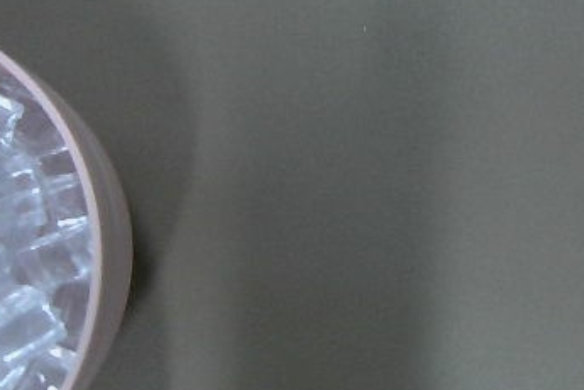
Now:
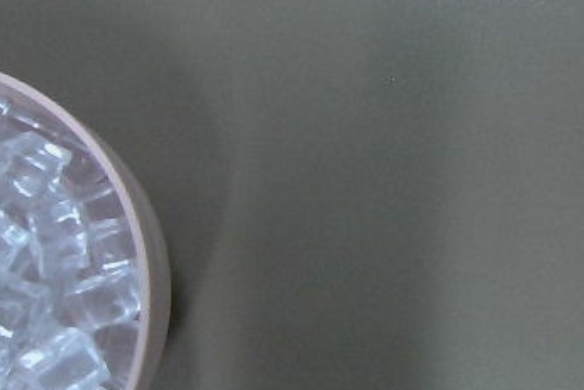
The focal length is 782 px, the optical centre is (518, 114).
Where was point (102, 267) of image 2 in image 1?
[57, 223]
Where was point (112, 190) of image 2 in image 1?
[66, 144]
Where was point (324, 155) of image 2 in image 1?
[295, 112]
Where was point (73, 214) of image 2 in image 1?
[27, 169]
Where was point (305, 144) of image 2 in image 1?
[276, 101]
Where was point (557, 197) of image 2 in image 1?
[538, 155]
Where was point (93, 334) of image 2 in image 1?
[50, 292]
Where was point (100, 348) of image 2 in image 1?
[56, 306]
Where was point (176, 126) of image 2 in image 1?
[142, 82]
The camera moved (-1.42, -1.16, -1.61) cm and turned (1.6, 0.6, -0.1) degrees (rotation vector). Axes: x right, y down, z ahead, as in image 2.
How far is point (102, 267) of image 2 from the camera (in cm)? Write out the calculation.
Match in image 1: (57, 223)
Lens distortion: small
Without the rotation = (57, 223) rotated by (-1.6, -0.6, 0.1) degrees = (44, 245)
Parallax in x = 44 - 102 = -58 px
Pixels from centre = 44 - 518 = -474 px
Depth = (focal length · move right - pixels from centre · move ahead) / parallax = (782 · (-1.42) - (-474) · (-1.61)) / (-58) = (-1110.44 - 763.14) / (-58) = -1873.58 / (-58) = 32.3 cm
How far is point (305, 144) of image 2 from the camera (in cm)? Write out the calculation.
Match in image 1: (276, 101)
Lens distortion: small
Without the rotation = (276, 101) rotated by (-1.6, -0.6, 0.1) degrees = (267, 122)
Parallax in x = 267 - 305 = -38 px
Pixels from centre = 267 - 518 = -251 px
Depth = (focal length · move right - pixels from centre · move ahead) / parallax = (782 · (-1.42) - (-251) · (-1.61)) / (-38) = (-1110.44 - 404.11) / (-38) = -1514.55 / (-38) = 39.9 cm
